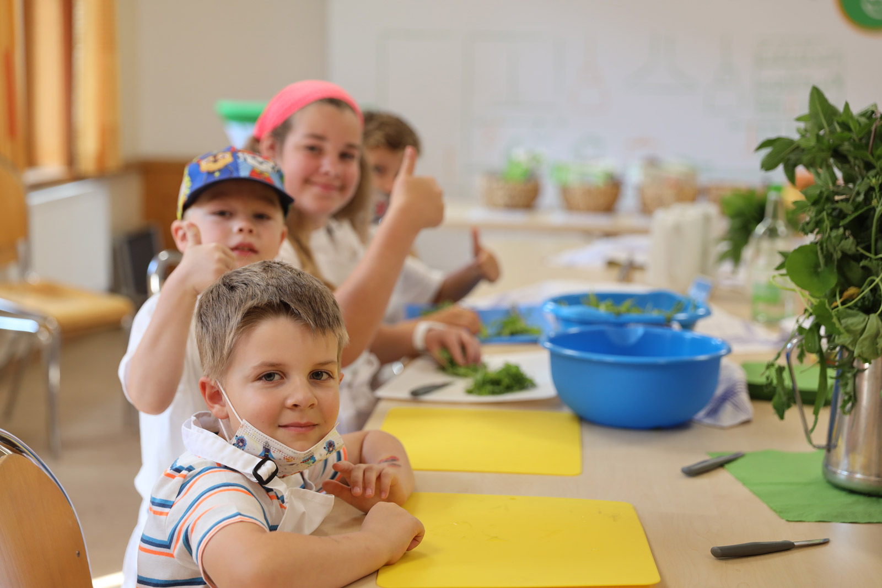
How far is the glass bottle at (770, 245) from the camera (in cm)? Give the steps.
Opposite edges: (770, 186), (773, 325)
Real size ~ 33.9 cm
Apparent size = sqrt((773 - 770)**2 + (325 - 186)**2) = 139 px
Focal length ~ 800 px
Depth = focal length * real size / apparent size = 800 * 33.9 / 139 = 195.1 cm
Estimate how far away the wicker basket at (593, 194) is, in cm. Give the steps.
Opposite edges: (561, 196), (619, 190)
Real size ~ 29.9 cm
Apparent size = sqrt((619 - 561)**2 + (196 - 190)**2) = 58 px
Depth = focal length * real size / apparent size = 800 * 29.9 / 58 = 412.4 cm
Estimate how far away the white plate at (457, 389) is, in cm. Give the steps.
Opposite edges: (375, 391), (552, 380)
Real size ~ 31.2 cm
Apparent size = sqrt((552 - 375)**2 + (391 - 380)**2) = 177 px
Depth = focal length * real size / apparent size = 800 * 31.2 / 177 = 141.0 cm
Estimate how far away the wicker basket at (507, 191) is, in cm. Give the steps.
Opposite edges: (482, 186), (539, 192)
Real size ~ 29.1 cm
Apparent size = sqrt((539 - 482)**2 + (192 - 186)**2) = 57 px
Depth = focal length * real size / apparent size = 800 * 29.1 / 57 = 408.4 cm
